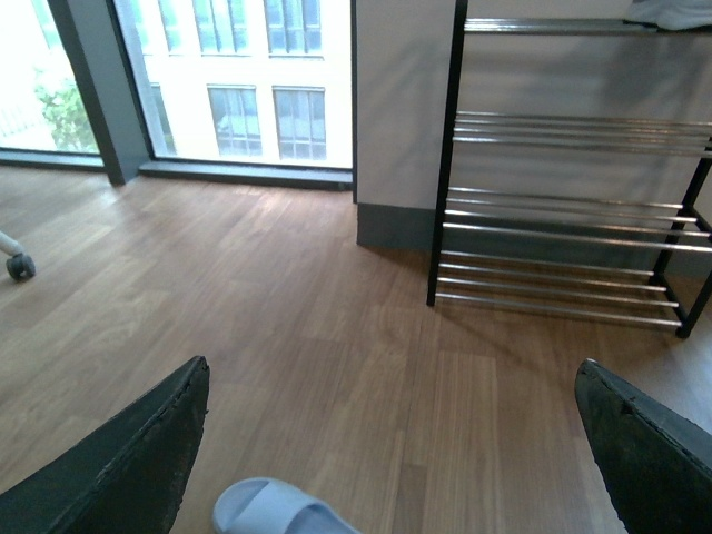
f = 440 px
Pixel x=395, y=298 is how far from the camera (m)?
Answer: 0.961 meters
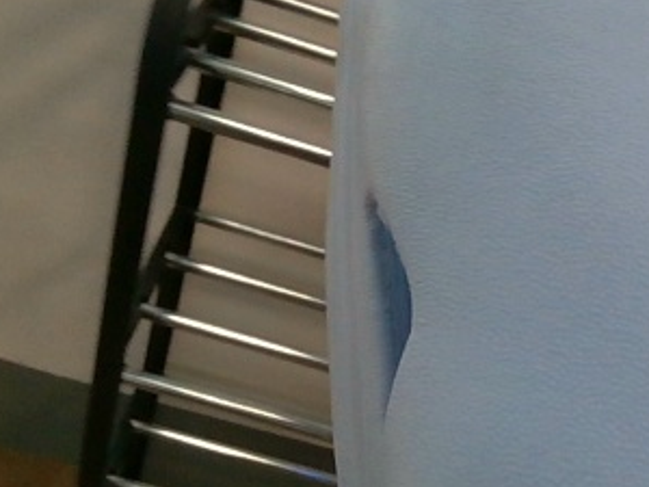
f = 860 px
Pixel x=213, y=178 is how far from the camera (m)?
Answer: 0.553 meters
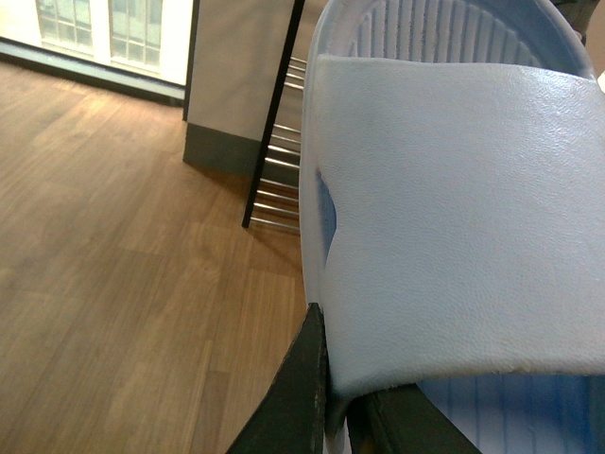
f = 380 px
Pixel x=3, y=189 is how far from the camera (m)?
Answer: 0.780 meters
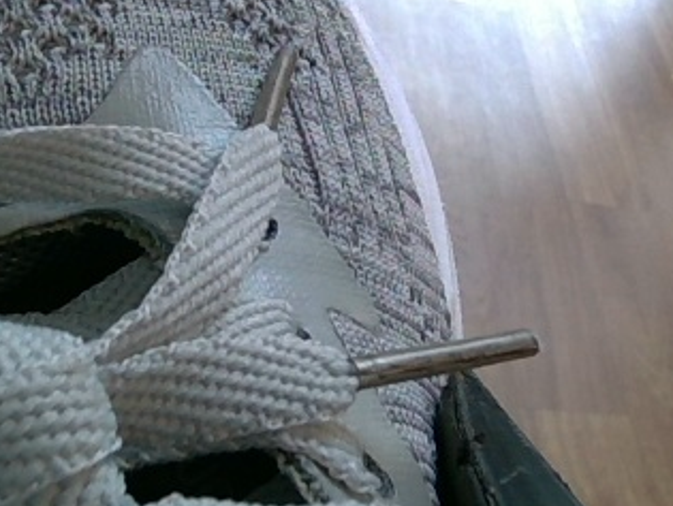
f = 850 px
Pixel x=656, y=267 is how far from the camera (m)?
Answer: 0.877 meters
